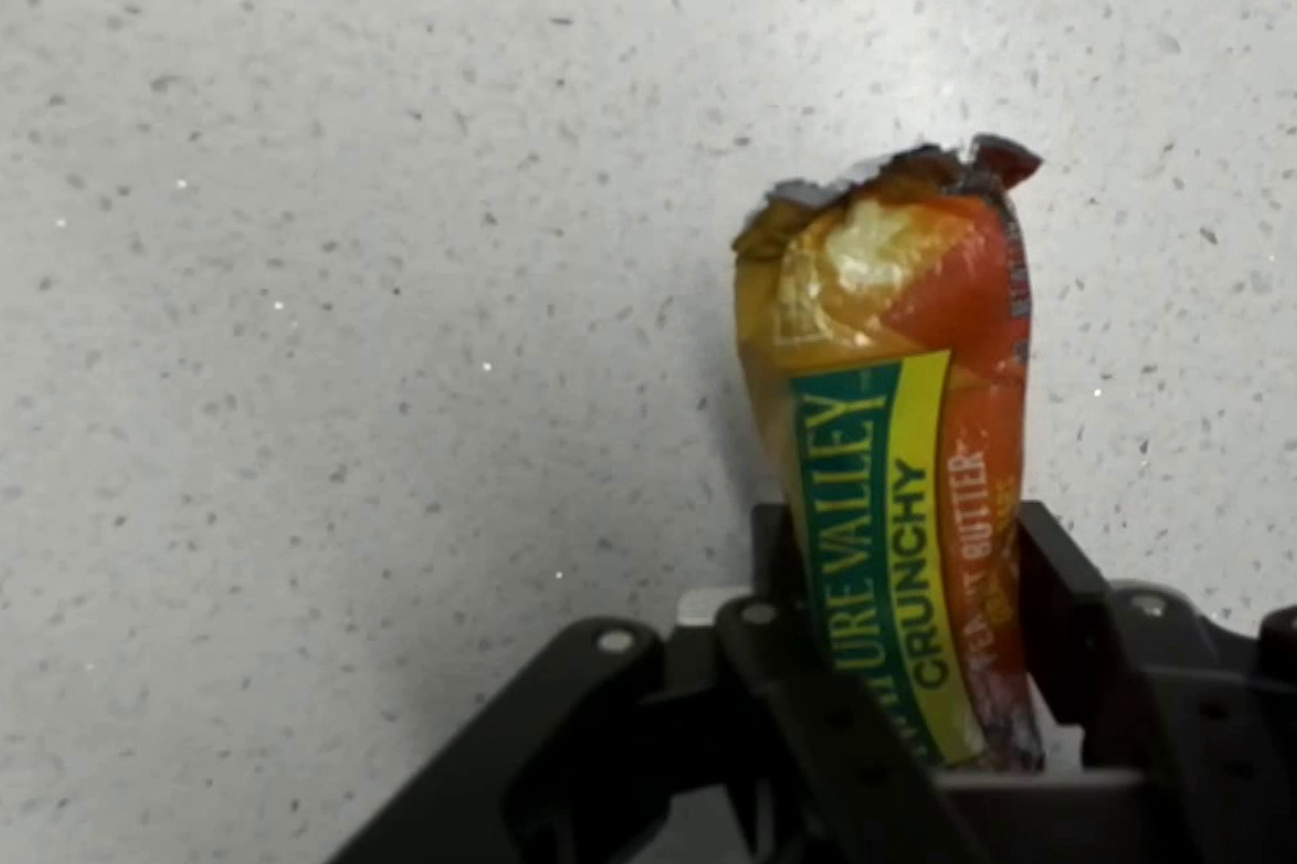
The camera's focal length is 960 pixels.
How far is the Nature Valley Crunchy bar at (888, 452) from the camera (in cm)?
14.2
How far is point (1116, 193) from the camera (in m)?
0.192
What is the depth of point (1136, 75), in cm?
18.7
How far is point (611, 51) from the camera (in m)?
0.182
